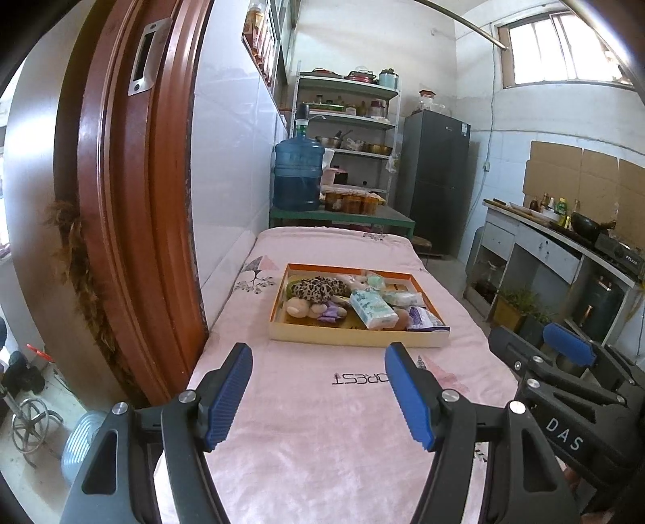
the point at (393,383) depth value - 0.104 metres.
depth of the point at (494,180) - 1.787 metres.
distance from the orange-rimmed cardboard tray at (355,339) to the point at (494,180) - 2.381 metres.
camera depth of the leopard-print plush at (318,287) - 0.419 metres.
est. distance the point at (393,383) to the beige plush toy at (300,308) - 0.307 metres.
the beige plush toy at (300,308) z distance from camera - 0.403 metres.
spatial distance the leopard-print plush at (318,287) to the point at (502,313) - 1.412 metres.
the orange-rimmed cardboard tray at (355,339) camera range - 0.377 metres.
